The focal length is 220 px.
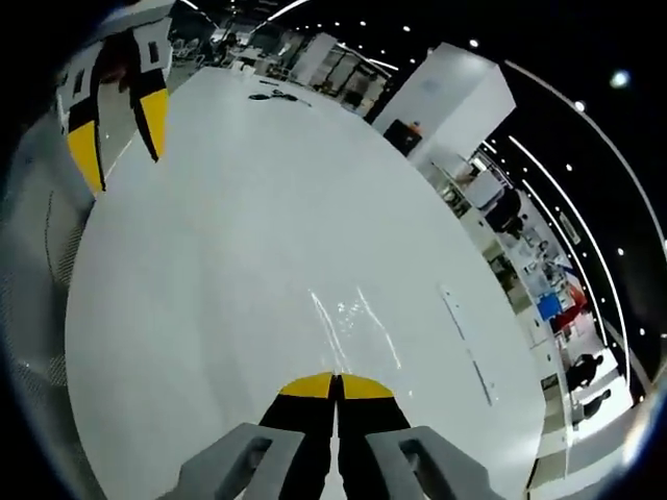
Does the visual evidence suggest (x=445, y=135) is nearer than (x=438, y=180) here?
Yes

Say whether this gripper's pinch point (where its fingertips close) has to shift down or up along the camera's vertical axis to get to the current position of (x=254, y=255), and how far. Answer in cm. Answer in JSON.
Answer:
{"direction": "up", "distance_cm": 7.0}

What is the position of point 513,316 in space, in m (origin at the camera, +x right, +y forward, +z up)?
(0.751, 0.690, -0.201)

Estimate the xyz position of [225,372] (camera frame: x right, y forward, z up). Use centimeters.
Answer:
(-9.3, 15.6, -8.9)

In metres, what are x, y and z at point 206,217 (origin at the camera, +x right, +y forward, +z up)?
(-0.158, 0.232, 0.063)

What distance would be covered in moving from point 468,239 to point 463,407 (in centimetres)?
77.9

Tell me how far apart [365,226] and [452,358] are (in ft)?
0.952

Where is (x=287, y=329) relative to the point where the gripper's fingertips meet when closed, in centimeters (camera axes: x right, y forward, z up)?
(-6.0, 8.4, -0.6)

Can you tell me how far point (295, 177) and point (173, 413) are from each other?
1.304 ft

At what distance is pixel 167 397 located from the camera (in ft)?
0.374

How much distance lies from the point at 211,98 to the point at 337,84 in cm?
586.5

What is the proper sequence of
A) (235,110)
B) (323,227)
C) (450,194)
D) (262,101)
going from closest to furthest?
(323,227)
(235,110)
(262,101)
(450,194)

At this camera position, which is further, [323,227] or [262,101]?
[262,101]

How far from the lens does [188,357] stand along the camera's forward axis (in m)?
0.144

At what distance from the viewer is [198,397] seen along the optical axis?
130 mm

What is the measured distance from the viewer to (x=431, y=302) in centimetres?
38.0

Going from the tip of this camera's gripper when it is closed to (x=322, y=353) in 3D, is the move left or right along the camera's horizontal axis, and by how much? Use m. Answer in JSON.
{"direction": "left", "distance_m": 0.024}

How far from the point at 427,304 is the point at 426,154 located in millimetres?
2427

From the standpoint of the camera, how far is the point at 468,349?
14.33 inches

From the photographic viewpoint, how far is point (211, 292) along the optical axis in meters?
0.190

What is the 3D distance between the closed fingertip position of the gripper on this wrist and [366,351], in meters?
0.127

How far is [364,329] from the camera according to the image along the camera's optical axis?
263mm

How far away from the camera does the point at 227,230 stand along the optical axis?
9.43 inches

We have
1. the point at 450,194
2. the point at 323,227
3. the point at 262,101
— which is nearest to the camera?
the point at 323,227

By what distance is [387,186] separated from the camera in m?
0.613

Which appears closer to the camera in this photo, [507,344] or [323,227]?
[323,227]

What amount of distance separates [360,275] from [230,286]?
0.180m
